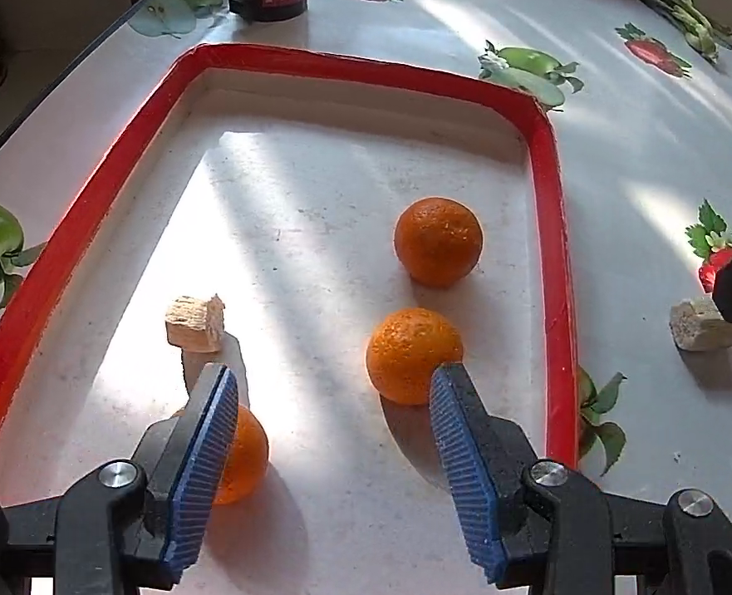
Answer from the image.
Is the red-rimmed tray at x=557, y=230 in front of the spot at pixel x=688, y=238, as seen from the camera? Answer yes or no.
yes
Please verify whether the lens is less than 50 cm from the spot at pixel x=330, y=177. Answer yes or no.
yes
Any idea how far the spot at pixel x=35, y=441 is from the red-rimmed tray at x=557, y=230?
About 234 mm.
